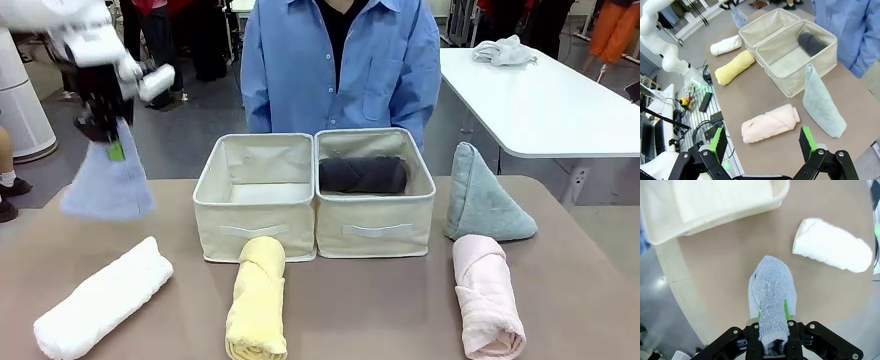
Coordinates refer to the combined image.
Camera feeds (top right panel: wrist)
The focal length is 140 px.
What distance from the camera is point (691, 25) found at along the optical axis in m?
3.576

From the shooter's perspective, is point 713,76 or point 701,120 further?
point 701,120

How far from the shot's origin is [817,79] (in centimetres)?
34.6

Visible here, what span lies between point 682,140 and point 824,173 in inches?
36.12

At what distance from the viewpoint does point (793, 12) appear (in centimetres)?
227.7

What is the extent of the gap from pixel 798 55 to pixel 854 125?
412 mm

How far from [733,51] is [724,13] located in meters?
3.566

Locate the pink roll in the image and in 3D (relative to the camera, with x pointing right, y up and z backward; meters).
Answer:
[769, 123], at (0.031, -0.101, -0.451)

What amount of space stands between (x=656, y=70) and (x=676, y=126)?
4.318m

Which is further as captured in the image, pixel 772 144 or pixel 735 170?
pixel 735 170

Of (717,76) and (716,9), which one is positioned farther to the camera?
(716,9)

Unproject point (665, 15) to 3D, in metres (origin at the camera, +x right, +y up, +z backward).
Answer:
(-2.604, 2.138, -2.617)

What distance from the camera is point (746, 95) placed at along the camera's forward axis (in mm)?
640

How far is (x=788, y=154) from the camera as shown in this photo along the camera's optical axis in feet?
1.471

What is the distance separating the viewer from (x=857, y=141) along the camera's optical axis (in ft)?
1.212

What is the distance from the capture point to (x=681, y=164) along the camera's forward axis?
0.254 ft

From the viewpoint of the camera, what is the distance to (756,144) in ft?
1.677

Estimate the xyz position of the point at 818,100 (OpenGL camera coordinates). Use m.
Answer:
(0.173, -0.024, -0.381)
